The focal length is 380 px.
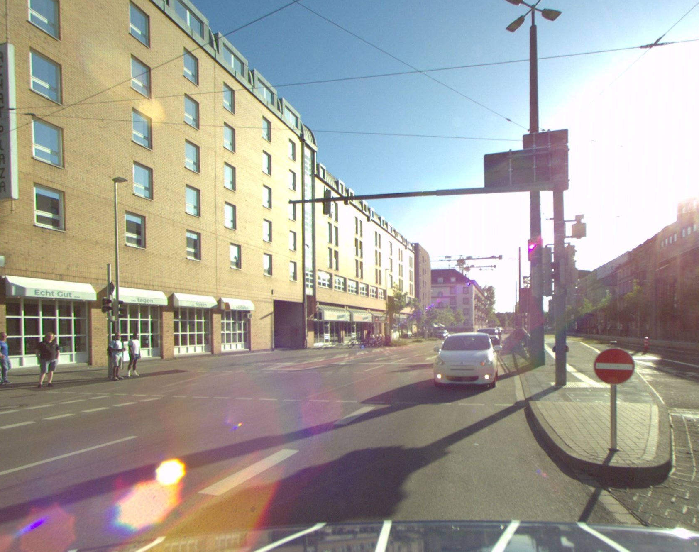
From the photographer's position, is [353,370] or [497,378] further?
[353,370]

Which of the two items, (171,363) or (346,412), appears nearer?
(346,412)

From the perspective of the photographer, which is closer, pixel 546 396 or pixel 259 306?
pixel 546 396

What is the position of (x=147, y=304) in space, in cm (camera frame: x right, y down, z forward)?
(-1052, 165, 2110)

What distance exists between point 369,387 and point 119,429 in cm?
634

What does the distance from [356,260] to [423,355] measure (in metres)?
27.8

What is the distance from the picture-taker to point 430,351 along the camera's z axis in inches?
1049

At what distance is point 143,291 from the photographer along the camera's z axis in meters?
21.3

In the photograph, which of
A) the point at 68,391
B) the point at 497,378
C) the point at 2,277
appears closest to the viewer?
the point at 497,378

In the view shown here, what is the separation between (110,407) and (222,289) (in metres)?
17.5

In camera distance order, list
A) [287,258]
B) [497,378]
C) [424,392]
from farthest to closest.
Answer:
1. [287,258]
2. [497,378]
3. [424,392]

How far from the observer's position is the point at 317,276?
129ft

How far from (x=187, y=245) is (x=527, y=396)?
866 inches

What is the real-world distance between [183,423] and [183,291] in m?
17.6

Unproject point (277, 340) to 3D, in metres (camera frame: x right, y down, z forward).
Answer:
(-6.89, 6.49, 37.52)

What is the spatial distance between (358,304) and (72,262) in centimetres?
3351

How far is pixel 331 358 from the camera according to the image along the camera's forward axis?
2473 cm

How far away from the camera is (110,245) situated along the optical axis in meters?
20.2

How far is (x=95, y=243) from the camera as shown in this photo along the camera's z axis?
64.1 ft

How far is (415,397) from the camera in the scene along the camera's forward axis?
8784 millimetres

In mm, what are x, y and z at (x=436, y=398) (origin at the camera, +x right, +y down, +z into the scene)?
(2064, 2890, 8446)

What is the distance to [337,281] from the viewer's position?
145ft

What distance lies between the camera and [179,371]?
1835cm
